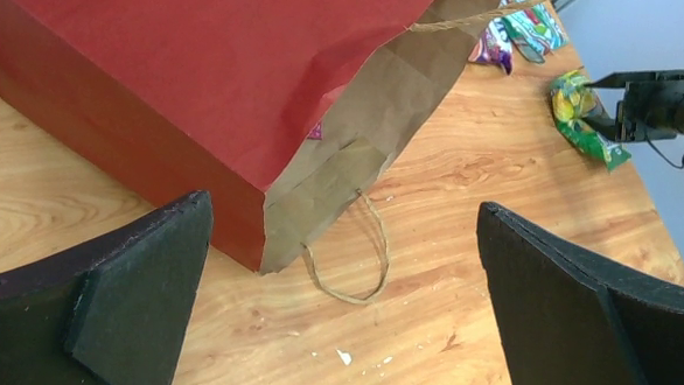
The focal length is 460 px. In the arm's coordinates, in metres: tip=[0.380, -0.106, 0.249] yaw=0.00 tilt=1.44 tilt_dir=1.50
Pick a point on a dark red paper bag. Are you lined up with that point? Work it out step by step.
Dark red paper bag: pixel (197, 16)
Going straight down, the gripper lands at: (191, 320)
Offset right in the image ≈ -0.055 m
Offset up in the image ≈ 0.118 m
Image right, in the arm's axes = (cos(yaw), sin(yaw)) = (cos(0.00), sin(0.00)) = (1.000, 0.000)
Image up, in the arm's axes = (-sin(yaw), cos(yaw)) = (0.000, 1.000)
Move = offset right × image right + offset up × image up = -0.055 × (1.000, 0.000) + 0.118 × (0.000, 1.000) = (-0.055, 0.118) m
Goal = tip + move = (0.380, -0.106) + (-0.055, 0.118) = (0.325, 0.012) m
Distance to move = √((-0.055)² + 0.118²) = 0.130 m
Lined up (within 0.02 m)? 0.130 ≥ 0.02, so no
